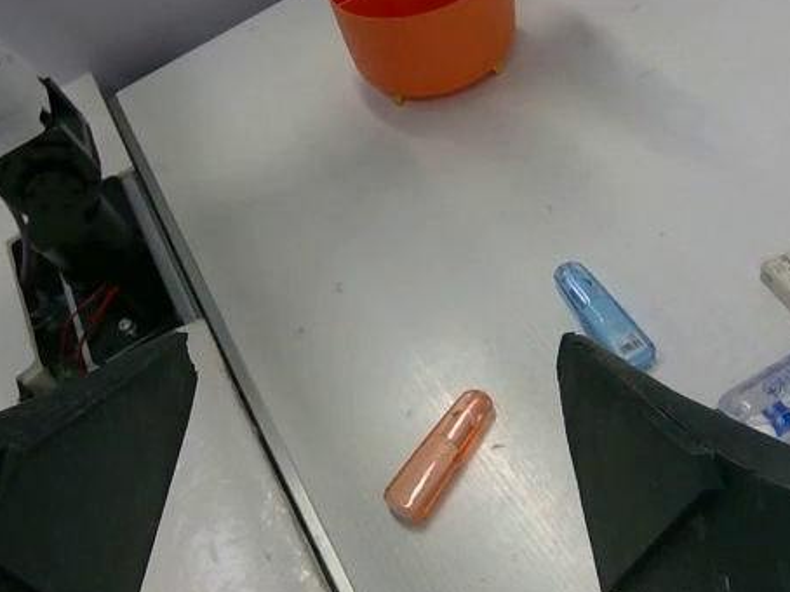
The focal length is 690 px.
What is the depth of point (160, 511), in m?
0.131
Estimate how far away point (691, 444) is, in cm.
8.5
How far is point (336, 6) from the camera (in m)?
0.532
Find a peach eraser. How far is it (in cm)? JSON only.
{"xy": [441, 455], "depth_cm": 38.4}
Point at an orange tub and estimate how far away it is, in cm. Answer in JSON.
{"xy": [420, 14], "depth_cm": 49.8}
